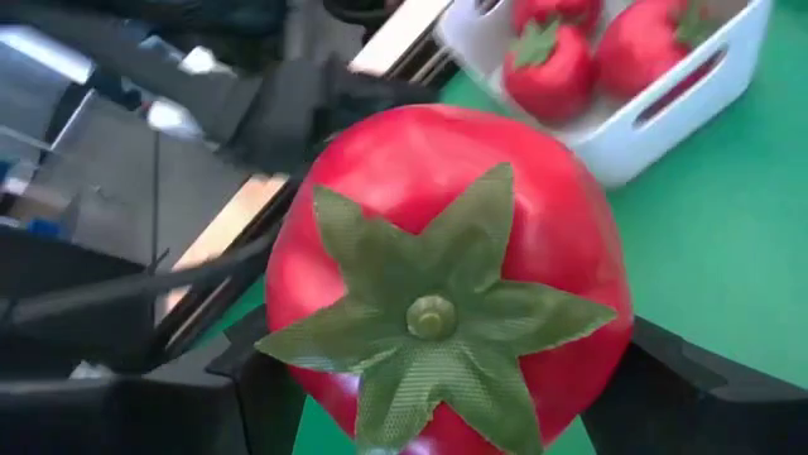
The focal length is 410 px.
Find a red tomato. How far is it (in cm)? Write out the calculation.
Position in the image: (548, 86)
Opposite edges: (513, 99), (591, 59)
Apparent span = √((591 - 513)² + (99 - 59)²) = 88 px
Actual span ≈ 5.7 cm
Distance from the camera = focal length × actual span / apparent span = 410 × 5.7 / 88 = 26.6 cm
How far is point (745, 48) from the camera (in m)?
0.219
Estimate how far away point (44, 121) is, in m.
3.831
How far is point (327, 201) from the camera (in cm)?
6.6
